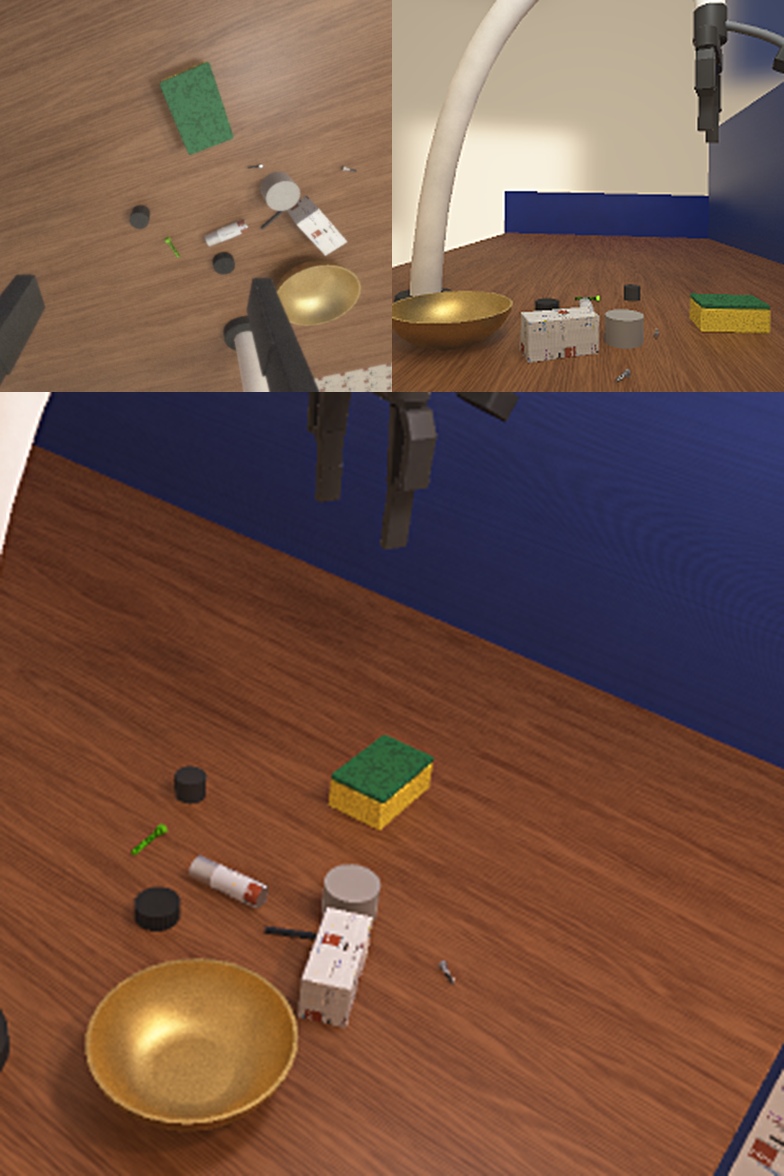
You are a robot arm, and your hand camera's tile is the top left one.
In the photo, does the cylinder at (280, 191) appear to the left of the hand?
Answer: no
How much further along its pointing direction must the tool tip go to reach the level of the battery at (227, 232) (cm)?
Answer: about 26.3 centimetres
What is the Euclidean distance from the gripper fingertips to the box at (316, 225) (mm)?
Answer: about 347 millimetres
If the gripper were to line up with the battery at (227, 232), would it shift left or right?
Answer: right
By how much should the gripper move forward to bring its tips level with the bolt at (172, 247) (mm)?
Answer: about 273 millimetres
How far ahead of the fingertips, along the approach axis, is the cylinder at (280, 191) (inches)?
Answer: about 9.8 inches
